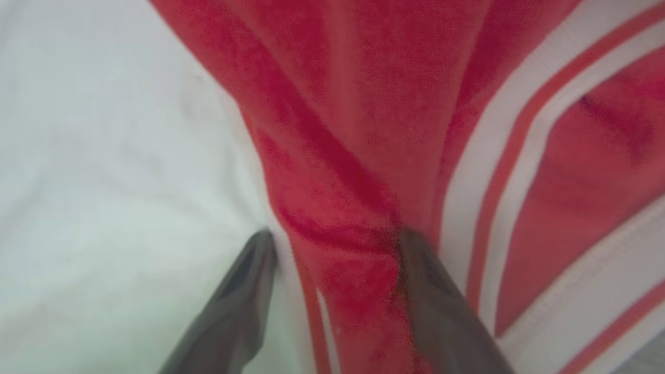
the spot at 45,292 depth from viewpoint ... 119 millimetres
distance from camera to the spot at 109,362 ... 113 millimetres
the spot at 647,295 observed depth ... 91 millimetres
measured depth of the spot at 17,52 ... 117 millimetres
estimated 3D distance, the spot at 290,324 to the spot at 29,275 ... 83 millimetres
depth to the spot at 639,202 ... 92 millimetres
